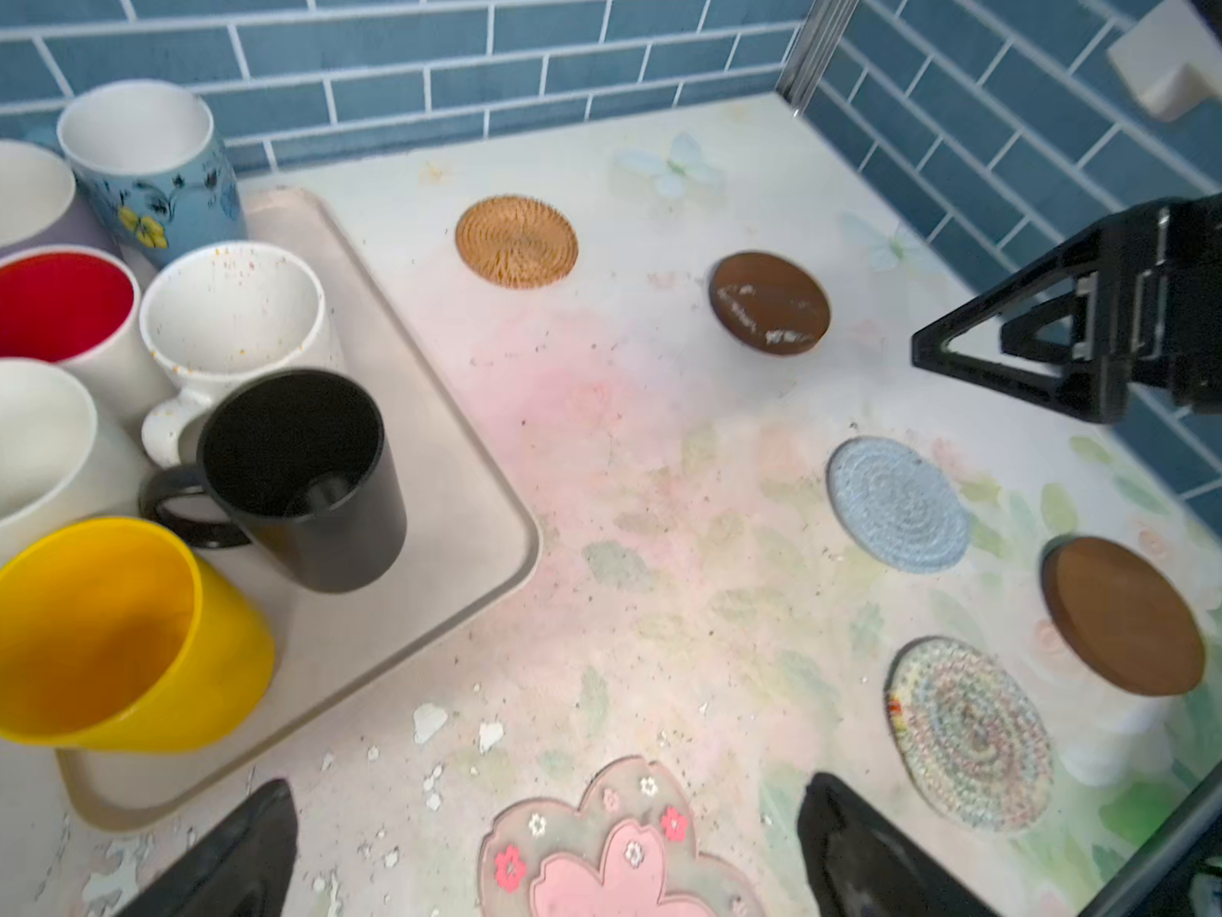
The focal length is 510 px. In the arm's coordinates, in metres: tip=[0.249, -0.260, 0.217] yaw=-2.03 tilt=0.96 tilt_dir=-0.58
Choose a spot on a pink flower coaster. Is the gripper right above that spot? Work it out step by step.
Pink flower coaster: at (616, 870)
Going straight down, the gripper lands at: (476, 795)
Gap right in the image ~ 0.075 m
Gap up in the image ~ -0.034 m
Image right, in the arm's axes = (cos(yaw), sin(yaw)) = (cos(-2.03), sin(-2.03)) = (-0.443, -0.896)
Image up, in the arm's axes = (-sin(yaw), cos(yaw)) = (0.896, -0.443)
Move = gap right * image right + gap up * image up = 0.075 * (-0.443, -0.896) + (-0.034) * (0.896, -0.443) = (-0.064, -0.052) m
Target = tip + move = (0.249, -0.260) + (-0.064, -0.052) = (0.185, -0.312) m
Distance to move = sqrt((-0.064)**2 + (-0.052)**2) = 0.082 m
Lined up (within 0.02 m)? 0.082 >= 0.02, so no
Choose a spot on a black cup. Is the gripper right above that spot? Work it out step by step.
Black cup: at (306, 477)
Going straight down, the gripper lands at: (476, 795)
Gap right in the image ~ -0.116 m
Gap up in the image ~ 0.165 m
Image right, in the arm's axes = (cos(yaw), sin(yaw)) = (cos(-2.03), sin(-2.03)) = (-0.443, -0.896)
Image up, in the arm's axes = (-sin(yaw), cos(yaw)) = (0.896, -0.443)
Move = gap right * image right + gap up * image up = -0.116 * (-0.443, -0.896) + 0.165 * (0.896, -0.443) = (0.199, 0.031) m
Target = tip + move = (0.249, -0.260) + (0.199, 0.031) = (0.448, -0.229) m
Distance to move = sqrt(0.199**2 + 0.031**2) = 0.201 m
Lined up (within 0.02 m)? 0.201 >= 0.02, so no
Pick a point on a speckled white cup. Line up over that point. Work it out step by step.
Speckled white cup: at (231, 313)
Going straight down, the gripper lands at: (476, 795)
Gap right in the image ~ -0.165 m
Gap up in the image ~ 0.244 m
Image right, in the arm's axes = (cos(yaw), sin(yaw)) = (cos(-2.03), sin(-2.03)) = (-0.443, -0.896)
Image up, in the arm's axes = (-sin(yaw), cos(yaw)) = (0.896, -0.443)
Move = gap right * image right + gap up * image up = -0.165 * (-0.443, -0.896) + 0.244 * (0.896, -0.443) = (0.292, 0.040) m
Target = tip + move = (0.249, -0.260) + (0.292, 0.040) = (0.541, -0.220) m
Distance to move = sqrt(0.292**2 + 0.040**2) = 0.295 m
Lined up before moving (within 0.02 m)? 0.295 >= 0.02, so no
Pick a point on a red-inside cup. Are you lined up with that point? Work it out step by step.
Red-inside cup: at (45, 306)
Going straight down, the gripper lands at: (476, 795)
Gap right in the image ~ -0.265 m
Gap up in the image ~ 0.238 m
Image right, in the arm's axes = (cos(yaw), sin(yaw)) = (cos(-2.03), sin(-2.03)) = (-0.443, -0.896)
Image up, in the arm's axes = (-sin(yaw), cos(yaw)) = (0.896, -0.443)
Move = gap right * image right + gap up * image up = -0.265 * (-0.443, -0.896) + 0.238 * (0.896, -0.443) = (0.331, 0.132) m
Target = tip + move = (0.249, -0.260) + (0.331, 0.132) = (0.580, -0.128) m
Distance to move = sqrt(0.331**2 + 0.132**2) = 0.356 m
Lined up (within 0.02 m)? 0.356 >= 0.02, so no
